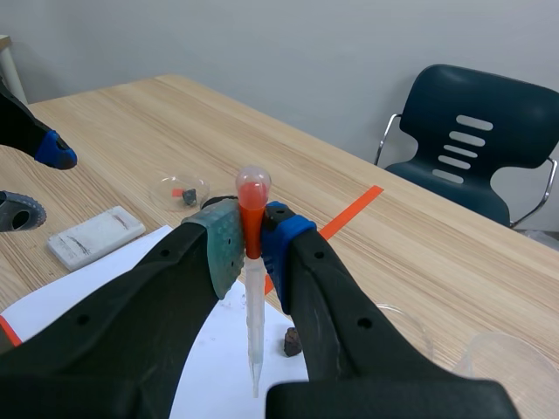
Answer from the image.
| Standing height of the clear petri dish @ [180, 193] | 21 mm |
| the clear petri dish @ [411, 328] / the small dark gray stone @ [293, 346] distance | 148 mm |
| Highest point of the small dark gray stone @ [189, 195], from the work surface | 21 mm |
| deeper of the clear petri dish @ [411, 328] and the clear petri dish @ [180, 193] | The clear petri dish @ [180, 193] |
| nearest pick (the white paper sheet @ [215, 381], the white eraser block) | The white paper sheet |
